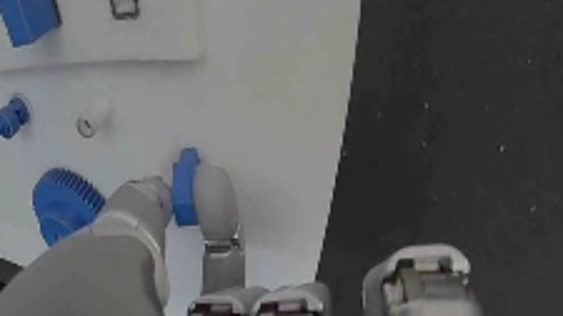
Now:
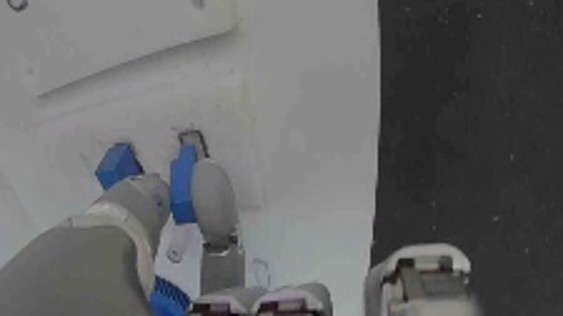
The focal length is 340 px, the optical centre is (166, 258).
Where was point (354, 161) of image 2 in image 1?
[326, 5]
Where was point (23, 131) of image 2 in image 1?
out of view
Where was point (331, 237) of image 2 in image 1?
[288, 123]
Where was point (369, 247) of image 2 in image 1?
[337, 146]
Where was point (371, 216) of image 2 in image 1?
[344, 97]
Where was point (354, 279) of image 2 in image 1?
[313, 195]
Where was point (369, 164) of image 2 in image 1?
[346, 12]
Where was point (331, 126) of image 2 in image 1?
out of view
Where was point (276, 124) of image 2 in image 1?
out of view
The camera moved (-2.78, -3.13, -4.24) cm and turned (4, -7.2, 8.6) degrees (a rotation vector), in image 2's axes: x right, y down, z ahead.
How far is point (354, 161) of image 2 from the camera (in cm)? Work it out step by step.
Same point in image 1: (326, 5)
Lens distortion: too large to triangulate
Depth ≈ 12.6 cm
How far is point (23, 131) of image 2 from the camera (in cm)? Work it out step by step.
Same point in image 1: out of view, so can't triangulate
Depth ≈ 19.0 cm
